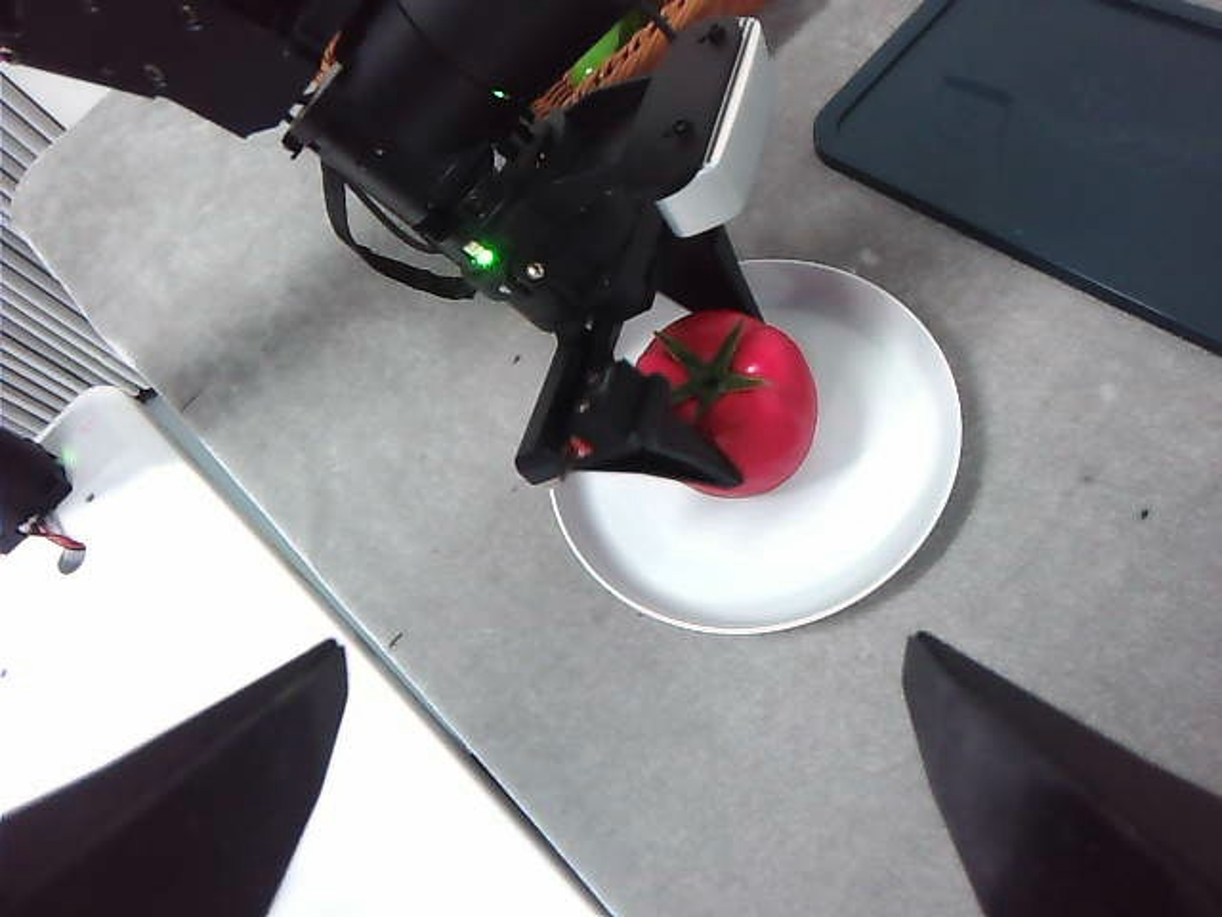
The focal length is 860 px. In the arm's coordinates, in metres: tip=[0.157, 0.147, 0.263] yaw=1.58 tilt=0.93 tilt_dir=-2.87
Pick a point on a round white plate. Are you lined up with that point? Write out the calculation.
Round white plate: at (783, 558)
Where the gripper would land if lowered vertically: (832, 838)
Gap right in the image ≈ -0.007 m
Gap up in the image ≈ 0.109 m
Image right, in the arm's axes = (cos(yaw), sin(yaw)) = (cos(1.58), sin(1.58)) = (-0.009, 1.000)
Image up, in the arm's axes = (-sin(yaw), cos(yaw)) = (-1.000, -0.009)
Move = gap right × image right + gap up × image up = -0.007 × (-0.009, 1.000) + 0.109 × (-1.000, -0.009) = (-0.109, -0.008) m
New position = tip + move = (0.157, 0.147) + (-0.109, -0.008) = (0.048, 0.139) m
Length of the move = √((-0.109)² + (-0.008)²) = 0.109 m
Lined up (within 0.02 m)? 0.109 ≥ 0.02, so no
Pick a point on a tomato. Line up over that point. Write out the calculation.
Tomato: at (739, 381)
Where the gripper would land if lowered vertically: (832, 838)
Gap right in the image ≈ -0.010 m
Gap up in the image ≈ 0.157 m
Image right, in the arm's axes = (cos(yaw), sin(yaw)) = (cos(1.58), sin(1.58)) = (-0.009, 1.000)
Image up, in the arm's axes = (-sin(yaw), cos(yaw)) = (-1.000, -0.009)
Move = gap right × image right + gap up × image up = -0.010 × (-0.009, 1.000) + 0.157 × (-1.000, -0.009) = (-0.157, -0.011) m
New position = tip + move = (0.157, 0.147) + (-0.157, -0.011) = (0.000, 0.136) m
Length of the move = √((-0.157)² + (-0.011)²) = 0.157 m
Lined up already (within 0.02 m)? 0.157 ≥ 0.02, so no
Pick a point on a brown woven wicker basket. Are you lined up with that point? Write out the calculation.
Brown woven wicker basket: at (642, 52)
Where the gripper would land if lowered vertically: (832, 838)
Gap right in the image ≈ -0.049 m
Gap up in the image ≈ 0.368 m
Image right, in the arm's axes = (cos(yaw), sin(yaw)) = (cos(1.58), sin(1.58)) = (-0.009, 1.000)
Image up, in the arm's axes = (-sin(yaw), cos(yaw)) = (-1.000, -0.009)
Move = gap right × image right + gap up × image up = -0.049 × (-0.009, 1.000) + 0.368 × (-1.000, -0.009) = (-0.368, -0.052) m
New position = tip + move = (0.157, 0.147) + (-0.368, -0.052) = (-0.211, 0.095) m
Length of the move = √((-0.368)² + (-0.052)²) = 0.372 m
Lined up (within 0.02 m)? 0.372 ≥ 0.02, so no
